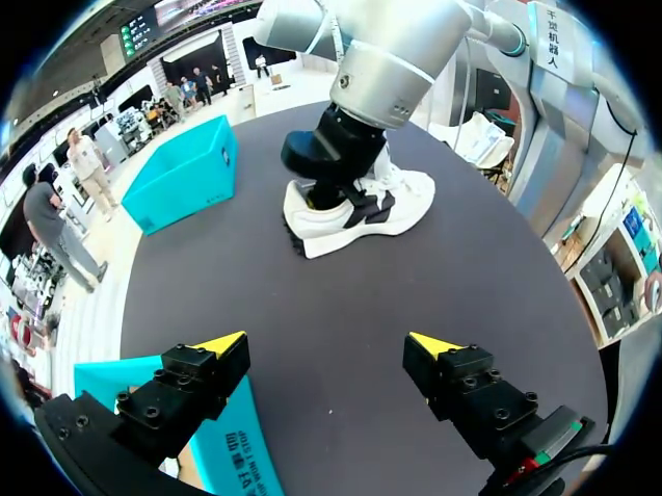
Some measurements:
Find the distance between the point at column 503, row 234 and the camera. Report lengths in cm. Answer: 35.6cm
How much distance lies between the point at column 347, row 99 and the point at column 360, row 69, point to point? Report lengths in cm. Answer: 3.7cm
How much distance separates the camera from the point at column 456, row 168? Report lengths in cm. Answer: 49.5cm
